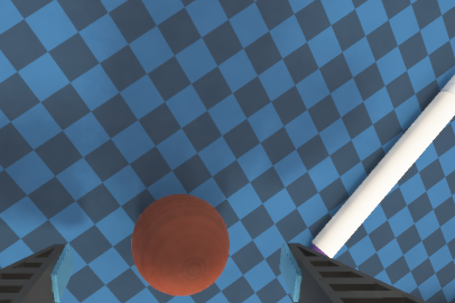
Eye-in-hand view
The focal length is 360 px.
Query: distance left right from fingers to the marker at x=392, y=167?
Result: 4.1 inches right.
Query: Give the depth of the ball at x=180, y=245 relative to the camera.
Result: 5.0 inches.
Query: Report the horizontal and vertical correction that brings the gripper in line with the spot at pixel x=399, y=8.
Result: 4.1 inches right / 3.6 inches up.
Query: In this camera frame, is the ball at x=180, y=245 above or below where the gripper is pointing, i.e. should it move up or down?
Result: Up.
Query: Calculate the gripper-frame translation, excluding approach, that aligns the gripper with the spot at pixel x=159, y=145.
Result: 0.3 inches left / 1.4 inches up.
Query: Looking at this frame, how far are the fingertips from the spot at pixel x=250, y=248?
Result: 2.2 inches.
